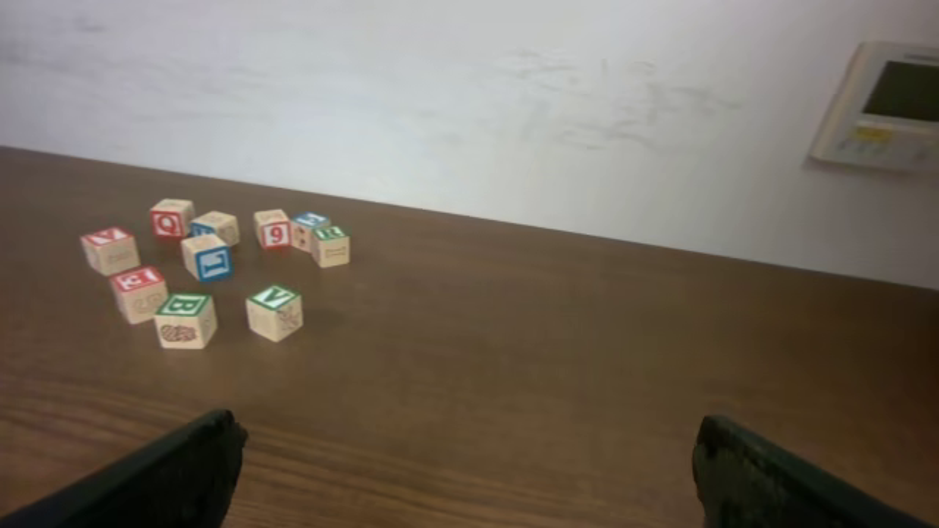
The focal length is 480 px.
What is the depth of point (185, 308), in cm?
34.9
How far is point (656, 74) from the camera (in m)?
0.527
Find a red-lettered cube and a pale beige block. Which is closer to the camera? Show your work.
Red-lettered cube: pixel (109, 247), depth ≈ 41.8 cm
Pale beige block: pixel (275, 305), depth ≈ 36.5 cm
Comparison: 36.5 < 41.8
Closer to the camera: pale beige block
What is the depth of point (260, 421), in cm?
30.4
